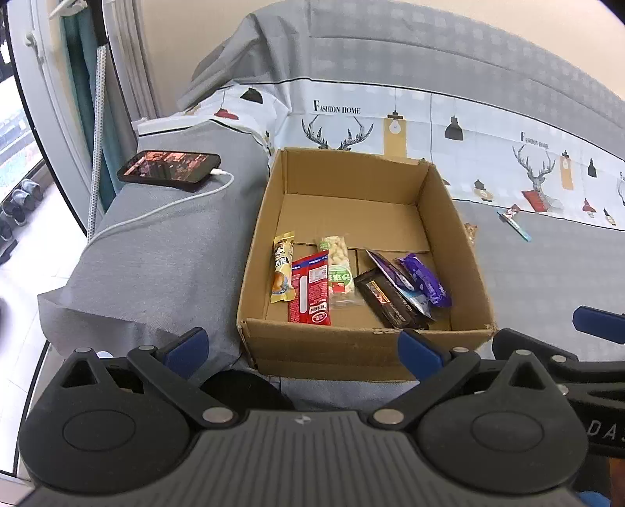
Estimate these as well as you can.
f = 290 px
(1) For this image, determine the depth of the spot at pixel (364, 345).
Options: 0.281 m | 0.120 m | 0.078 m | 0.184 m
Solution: 0.281 m
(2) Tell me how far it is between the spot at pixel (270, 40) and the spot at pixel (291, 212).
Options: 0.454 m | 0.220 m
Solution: 0.454 m
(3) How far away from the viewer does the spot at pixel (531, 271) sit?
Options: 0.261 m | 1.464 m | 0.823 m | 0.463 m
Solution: 0.463 m
